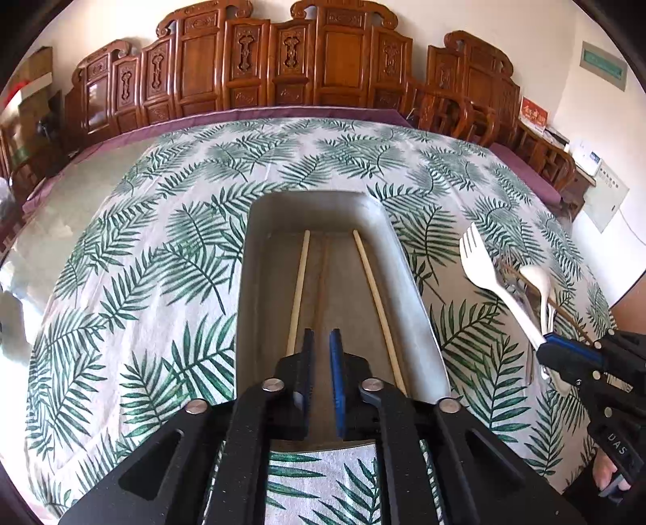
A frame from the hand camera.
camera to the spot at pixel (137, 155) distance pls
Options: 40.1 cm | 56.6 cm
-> 40.1 cm
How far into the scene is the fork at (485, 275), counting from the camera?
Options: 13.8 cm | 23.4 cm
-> 13.8 cm
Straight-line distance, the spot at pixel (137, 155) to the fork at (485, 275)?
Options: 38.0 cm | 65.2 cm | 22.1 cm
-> 65.2 cm
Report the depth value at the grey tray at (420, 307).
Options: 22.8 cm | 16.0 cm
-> 16.0 cm
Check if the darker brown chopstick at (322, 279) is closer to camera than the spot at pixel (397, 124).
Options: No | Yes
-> Yes
